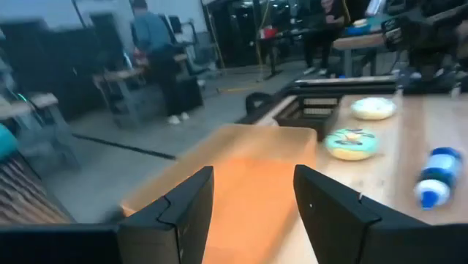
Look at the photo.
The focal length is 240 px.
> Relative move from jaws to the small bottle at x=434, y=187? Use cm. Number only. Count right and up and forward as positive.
[+22.0, -9.5, +13.8]
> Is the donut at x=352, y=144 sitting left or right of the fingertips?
right
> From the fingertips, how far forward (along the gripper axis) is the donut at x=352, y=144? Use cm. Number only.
27.3
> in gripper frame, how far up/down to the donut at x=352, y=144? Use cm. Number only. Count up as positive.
-9.6
